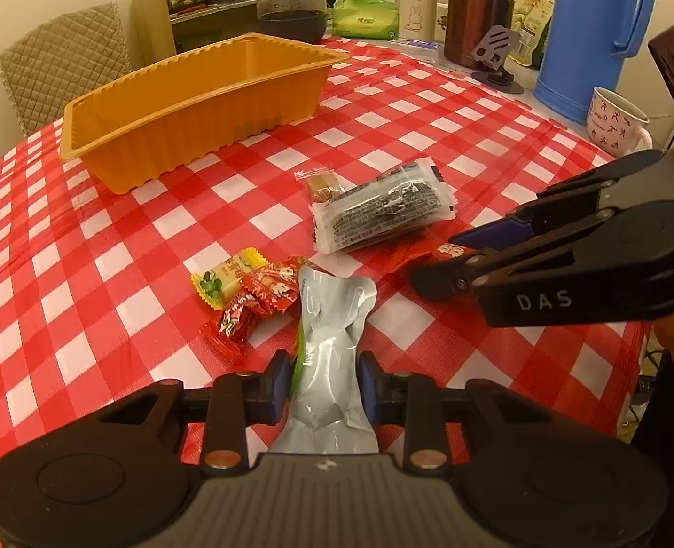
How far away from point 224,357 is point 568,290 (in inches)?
6.17

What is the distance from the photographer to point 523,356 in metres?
0.170

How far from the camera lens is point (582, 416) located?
145mm

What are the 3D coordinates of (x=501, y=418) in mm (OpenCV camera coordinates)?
(39, 34, 71)

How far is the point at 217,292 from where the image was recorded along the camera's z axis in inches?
7.33

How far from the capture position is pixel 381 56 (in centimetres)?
46.8

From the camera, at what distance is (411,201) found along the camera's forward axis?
19.7 cm

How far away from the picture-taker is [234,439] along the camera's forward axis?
0.218 ft

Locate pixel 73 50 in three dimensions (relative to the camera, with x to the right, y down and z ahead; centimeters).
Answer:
(-79.6, -68.4, 67.1)

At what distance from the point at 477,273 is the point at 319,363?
76 millimetres

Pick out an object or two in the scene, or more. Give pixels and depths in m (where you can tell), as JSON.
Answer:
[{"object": "yellow candy", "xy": [223, 281], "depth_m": 0.189}, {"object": "red-and-white checked tablecloth", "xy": [100, 267], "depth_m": 0.209}, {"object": "silver pouch", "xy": [331, 352], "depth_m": 0.146}, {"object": "blue jug", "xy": [589, 46]}, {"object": "patterned mug", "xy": [615, 122]}]

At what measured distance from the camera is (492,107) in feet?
1.221

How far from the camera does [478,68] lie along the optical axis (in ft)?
1.565

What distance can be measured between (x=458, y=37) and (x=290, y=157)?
1.376 feet

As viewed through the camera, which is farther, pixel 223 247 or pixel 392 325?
pixel 223 247

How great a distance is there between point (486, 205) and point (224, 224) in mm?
195

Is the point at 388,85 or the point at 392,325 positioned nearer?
the point at 392,325

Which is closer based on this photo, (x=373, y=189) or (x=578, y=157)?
(x=373, y=189)
